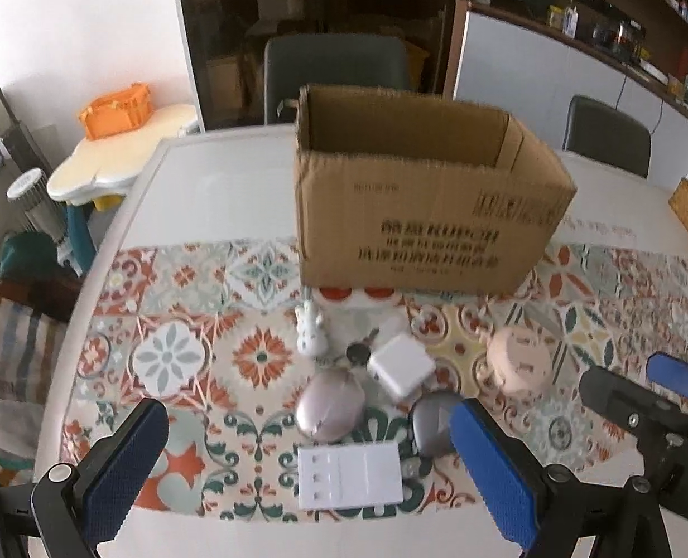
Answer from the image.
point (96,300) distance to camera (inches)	12.3
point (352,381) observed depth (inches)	10.0
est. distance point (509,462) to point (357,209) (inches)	8.1
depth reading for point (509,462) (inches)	2.8
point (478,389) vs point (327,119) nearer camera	point (478,389)
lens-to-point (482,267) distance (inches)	11.9
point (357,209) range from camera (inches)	9.8
